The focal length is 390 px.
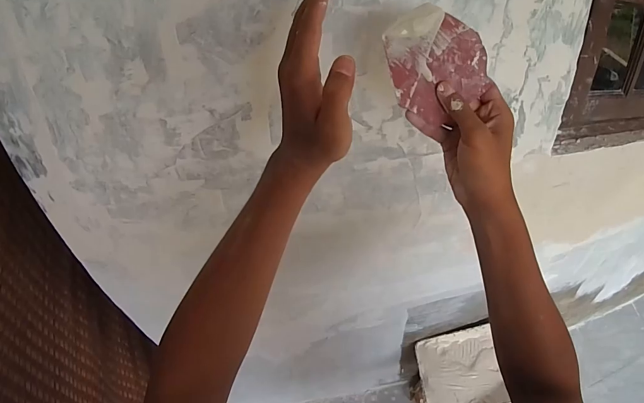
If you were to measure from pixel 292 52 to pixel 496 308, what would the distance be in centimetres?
30.7

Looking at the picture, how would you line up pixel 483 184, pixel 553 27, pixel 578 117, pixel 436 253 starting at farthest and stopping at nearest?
pixel 436 253 > pixel 578 117 > pixel 553 27 > pixel 483 184

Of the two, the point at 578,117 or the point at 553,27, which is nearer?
the point at 553,27

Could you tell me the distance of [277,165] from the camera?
324 millimetres

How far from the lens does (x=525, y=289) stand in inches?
12.86

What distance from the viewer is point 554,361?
31.4cm

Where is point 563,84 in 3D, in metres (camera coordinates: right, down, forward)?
(0.380, -0.182, 0.507)

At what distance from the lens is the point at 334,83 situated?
258 millimetres

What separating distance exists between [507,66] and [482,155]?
10.03 inches

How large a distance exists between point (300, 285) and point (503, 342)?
0.506 meters

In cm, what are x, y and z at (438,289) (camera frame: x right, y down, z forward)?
(28.4, 22.2, 91.5)

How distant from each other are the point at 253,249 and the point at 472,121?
21.5 cm

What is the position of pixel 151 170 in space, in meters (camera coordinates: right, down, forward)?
(-0.252, -0.040, 0.532)

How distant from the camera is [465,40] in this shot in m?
0.327

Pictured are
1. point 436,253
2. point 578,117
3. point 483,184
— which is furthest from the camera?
point 436,253

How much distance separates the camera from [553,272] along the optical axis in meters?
0.974

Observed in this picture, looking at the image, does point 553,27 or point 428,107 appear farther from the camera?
point 553,27

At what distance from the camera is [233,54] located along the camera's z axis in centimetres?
42.4

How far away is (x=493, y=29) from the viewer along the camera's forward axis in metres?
0.436

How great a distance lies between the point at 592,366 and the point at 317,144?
1.795 metres

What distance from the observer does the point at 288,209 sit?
1.063 ft

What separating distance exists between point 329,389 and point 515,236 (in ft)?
4.221
